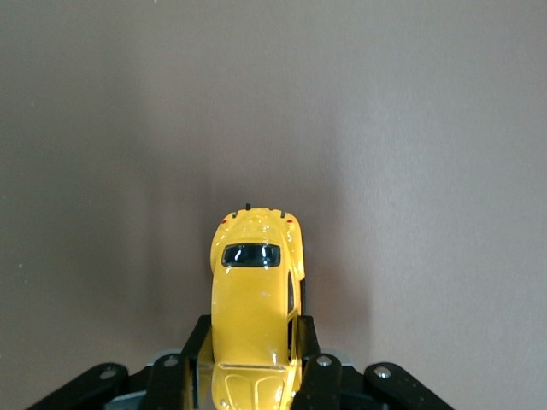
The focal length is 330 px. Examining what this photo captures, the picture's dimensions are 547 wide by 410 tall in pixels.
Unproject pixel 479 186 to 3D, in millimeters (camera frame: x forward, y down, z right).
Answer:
(163, -11, 101)

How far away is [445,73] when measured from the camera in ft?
0.538

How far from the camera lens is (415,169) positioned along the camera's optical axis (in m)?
0.166

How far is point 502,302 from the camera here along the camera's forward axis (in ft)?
0.533

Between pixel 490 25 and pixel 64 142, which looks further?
pixel 64 142

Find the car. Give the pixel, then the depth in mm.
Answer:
(254, 295), 140 mm

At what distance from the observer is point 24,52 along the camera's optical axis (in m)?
0.191

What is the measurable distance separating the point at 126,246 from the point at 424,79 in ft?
0.596

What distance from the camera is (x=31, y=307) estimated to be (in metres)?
0.193

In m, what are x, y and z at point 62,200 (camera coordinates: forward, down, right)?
(0.189, -0.005, -0.123)

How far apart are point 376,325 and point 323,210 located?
6.5cm

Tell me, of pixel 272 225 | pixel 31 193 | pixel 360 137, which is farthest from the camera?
pixel 31 193

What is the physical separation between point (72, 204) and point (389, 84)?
186mm

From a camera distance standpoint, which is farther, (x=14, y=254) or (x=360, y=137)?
(x=14, y=254)

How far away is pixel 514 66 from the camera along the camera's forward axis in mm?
160

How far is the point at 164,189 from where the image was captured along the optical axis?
0.597 ft

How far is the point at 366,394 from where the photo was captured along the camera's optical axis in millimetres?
105
